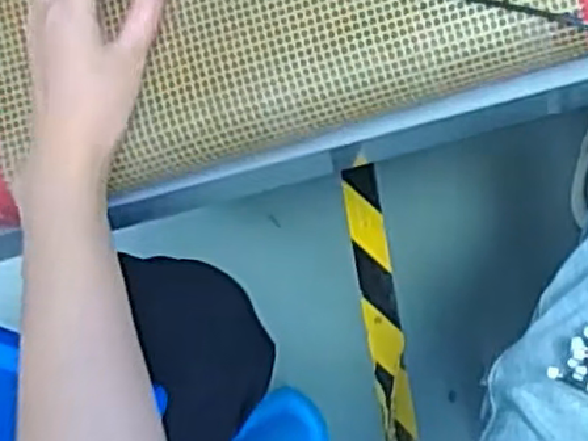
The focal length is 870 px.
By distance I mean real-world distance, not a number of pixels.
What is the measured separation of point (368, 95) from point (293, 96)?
44mm

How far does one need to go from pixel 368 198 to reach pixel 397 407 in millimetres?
253

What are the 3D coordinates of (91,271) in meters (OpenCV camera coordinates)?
(-0.094, 0.023, 0.442)

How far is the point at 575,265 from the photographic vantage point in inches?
21.86

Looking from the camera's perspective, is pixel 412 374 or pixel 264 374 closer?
pixel 264 374

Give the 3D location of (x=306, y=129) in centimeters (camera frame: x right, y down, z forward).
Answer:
(0.8, -5.4, 51.6)

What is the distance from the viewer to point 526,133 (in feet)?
3.261

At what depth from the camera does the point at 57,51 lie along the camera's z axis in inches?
18.16

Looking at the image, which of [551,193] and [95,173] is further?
[551,193]

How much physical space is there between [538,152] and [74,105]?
0.661 m

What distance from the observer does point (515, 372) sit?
1.833ft

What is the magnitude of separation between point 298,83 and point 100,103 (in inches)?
4.38

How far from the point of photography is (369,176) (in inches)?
42.00

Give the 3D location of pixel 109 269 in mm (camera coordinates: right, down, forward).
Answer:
(-88, 23, 453)

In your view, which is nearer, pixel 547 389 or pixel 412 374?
pixel 547 389

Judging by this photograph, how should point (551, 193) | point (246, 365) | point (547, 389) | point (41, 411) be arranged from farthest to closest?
point (551, 193), point (246, 365), point (547, 389), point (41, 411)

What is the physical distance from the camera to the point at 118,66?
0.470m

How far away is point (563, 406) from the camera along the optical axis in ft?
1.691

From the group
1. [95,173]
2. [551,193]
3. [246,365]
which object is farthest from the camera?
[551,193]

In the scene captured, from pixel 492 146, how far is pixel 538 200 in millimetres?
85

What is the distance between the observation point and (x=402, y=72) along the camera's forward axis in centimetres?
48.8

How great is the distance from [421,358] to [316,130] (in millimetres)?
591

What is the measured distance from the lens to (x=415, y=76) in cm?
48.7
